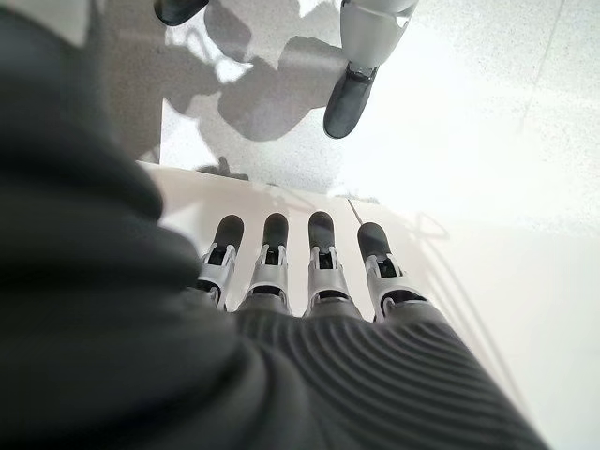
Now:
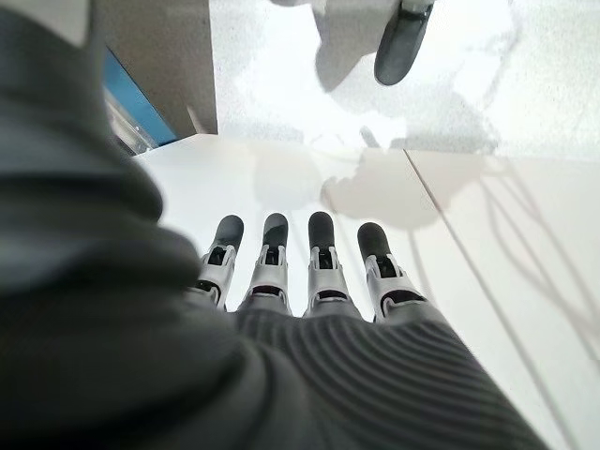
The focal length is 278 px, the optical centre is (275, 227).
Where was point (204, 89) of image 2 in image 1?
[150, 116]
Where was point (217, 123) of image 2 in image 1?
[162, 152]
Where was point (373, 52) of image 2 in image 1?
[323, 106]
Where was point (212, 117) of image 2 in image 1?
[156, 146]
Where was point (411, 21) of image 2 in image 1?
[357, 82]
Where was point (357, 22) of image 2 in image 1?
[309, 77]
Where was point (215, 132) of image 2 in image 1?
[157, 161]
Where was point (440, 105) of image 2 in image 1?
[380, 162]
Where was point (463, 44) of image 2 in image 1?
[401, 111]
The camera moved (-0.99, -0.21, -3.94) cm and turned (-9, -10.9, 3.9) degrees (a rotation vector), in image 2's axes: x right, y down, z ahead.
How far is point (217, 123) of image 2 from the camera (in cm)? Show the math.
In image 1: (162, 152)
Lens distortion: small
Corrected for the turn = (162, 152) rotated by (9, 10.9, -3.9) degrees = (210, 115)
Shift in y = 115 - 123 = -8 px, too small to triangulate
Depth by eye ~ 66.2 cm
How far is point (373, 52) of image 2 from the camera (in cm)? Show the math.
In image 1: (323, 106)
Lens distortion: small
Corrected for the turn = (323, 106) rotated by (9, 10.9, -3.9) degrees = (376, 36)
Shift in y = 36 - 52 = -16 px
Pixels from centre = 36 - 227 = -191 px
Depth = (focal length * move down - pixels from centre * move ahead) / shift = (278 * (-0.21) - (-191) * (-3.94)) / (-16) = (-58.38 - 752.54) / (-16) = -810.92 / (-16) = 50.7 cm
